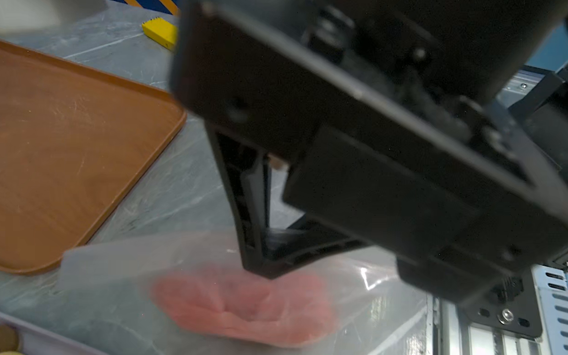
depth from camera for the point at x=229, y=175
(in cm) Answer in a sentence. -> The depth of the point at x=229, y=175 is 9.3 cm.
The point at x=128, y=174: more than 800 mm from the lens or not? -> No.
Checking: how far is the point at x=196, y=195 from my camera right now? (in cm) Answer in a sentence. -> The z-distance from the camera to the point at x=196, y=195 is 31.8 cm.
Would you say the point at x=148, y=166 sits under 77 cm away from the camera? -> Yes.
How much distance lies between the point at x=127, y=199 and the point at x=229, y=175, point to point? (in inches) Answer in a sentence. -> The real-world distance between the point at x=127, y=199 and the point at x=229, y=175 is approximately 10.2 in.
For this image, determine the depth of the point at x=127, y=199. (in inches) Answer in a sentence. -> The depth of the point at x=127, y=199 is 12.5 in.
